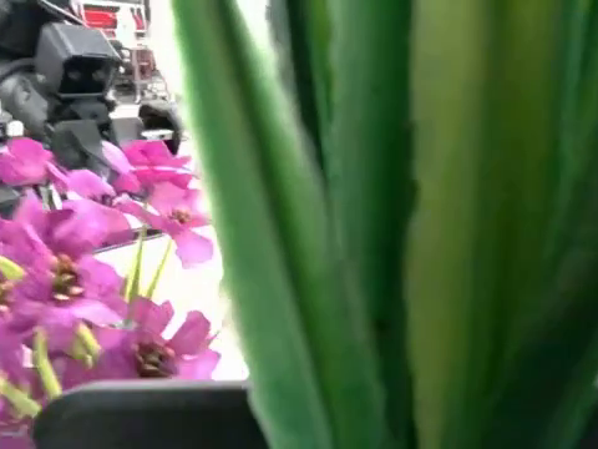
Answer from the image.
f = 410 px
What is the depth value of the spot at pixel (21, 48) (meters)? 0.314 m.
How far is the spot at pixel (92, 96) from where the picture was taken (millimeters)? 323 mm.
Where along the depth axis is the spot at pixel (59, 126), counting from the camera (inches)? 11.6 in.
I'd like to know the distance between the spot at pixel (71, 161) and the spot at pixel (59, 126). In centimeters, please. 2.6 cm.
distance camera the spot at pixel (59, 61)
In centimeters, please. 29.1 cm.
